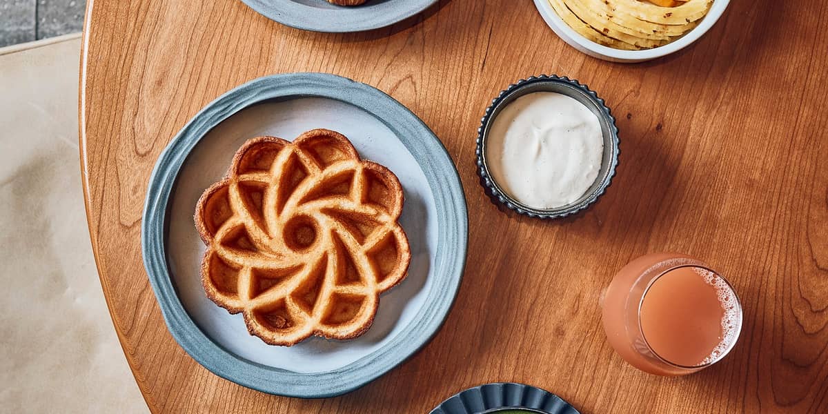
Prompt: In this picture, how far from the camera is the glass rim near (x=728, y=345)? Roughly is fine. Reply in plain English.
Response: The glass rim near (x=728, y=345) sits about 0.65 m away.

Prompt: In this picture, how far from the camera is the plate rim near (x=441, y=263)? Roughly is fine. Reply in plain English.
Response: The plate rim near (x=441, y=263) sits about 0.66 m away.

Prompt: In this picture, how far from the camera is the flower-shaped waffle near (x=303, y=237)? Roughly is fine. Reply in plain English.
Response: The flower-shaped waffle near (x=303, y=237) sits about 0.69 m away.

